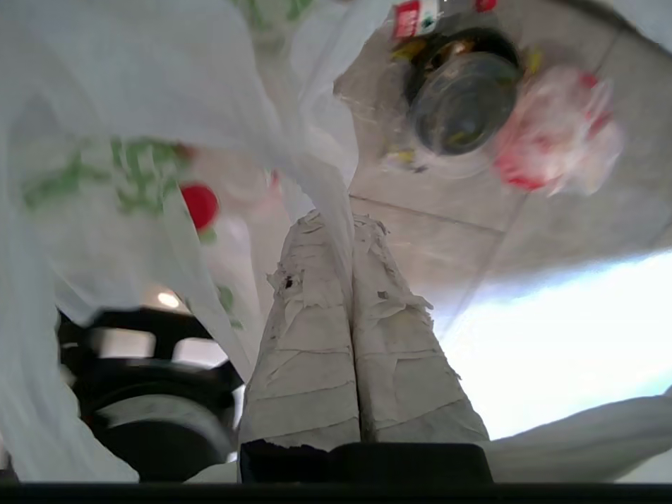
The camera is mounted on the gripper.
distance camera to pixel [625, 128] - 804 mm.
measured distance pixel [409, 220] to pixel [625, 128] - 396 mm.
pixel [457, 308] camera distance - 905 mm.
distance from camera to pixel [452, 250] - 828 mm.
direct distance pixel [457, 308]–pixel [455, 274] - 85 mm.
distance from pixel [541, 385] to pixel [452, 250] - 483 mm.
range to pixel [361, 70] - 640 mm.
